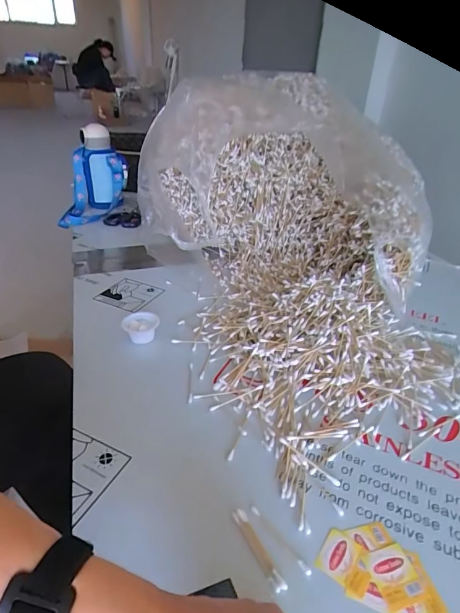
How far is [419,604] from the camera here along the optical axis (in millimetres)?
306

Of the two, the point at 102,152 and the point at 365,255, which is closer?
the point at 365,255

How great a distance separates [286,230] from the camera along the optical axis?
0.792 metres

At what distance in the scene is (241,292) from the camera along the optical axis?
69.2 cm

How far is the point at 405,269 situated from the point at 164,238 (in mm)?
493

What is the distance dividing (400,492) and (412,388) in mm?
141

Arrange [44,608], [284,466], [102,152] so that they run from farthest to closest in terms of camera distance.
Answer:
1. [102,152]
2. [284,466]
3. [44,608]

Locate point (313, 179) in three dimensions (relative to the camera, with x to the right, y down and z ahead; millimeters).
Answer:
(169, -258, 781)

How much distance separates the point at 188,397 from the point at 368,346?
10.27 inches

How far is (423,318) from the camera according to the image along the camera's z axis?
0.658 meters

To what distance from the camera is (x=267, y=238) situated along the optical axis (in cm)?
79.9

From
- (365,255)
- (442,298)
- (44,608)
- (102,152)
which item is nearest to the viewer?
(44,608)

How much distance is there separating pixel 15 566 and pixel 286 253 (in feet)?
2.231

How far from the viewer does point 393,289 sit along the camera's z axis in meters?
0.578

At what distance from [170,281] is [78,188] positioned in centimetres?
53.9

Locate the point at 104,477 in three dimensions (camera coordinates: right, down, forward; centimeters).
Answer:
(-12.8, 17.4, 39.2)

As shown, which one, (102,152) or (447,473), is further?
(102,152)

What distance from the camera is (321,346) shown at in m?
0.519

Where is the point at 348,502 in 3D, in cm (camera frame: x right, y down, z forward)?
(11.7, 19.4, 37.9)

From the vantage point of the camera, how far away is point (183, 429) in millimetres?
447

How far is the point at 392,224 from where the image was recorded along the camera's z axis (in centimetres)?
59.7

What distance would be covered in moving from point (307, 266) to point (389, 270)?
19.9cm

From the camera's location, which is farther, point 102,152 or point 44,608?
point 102,152
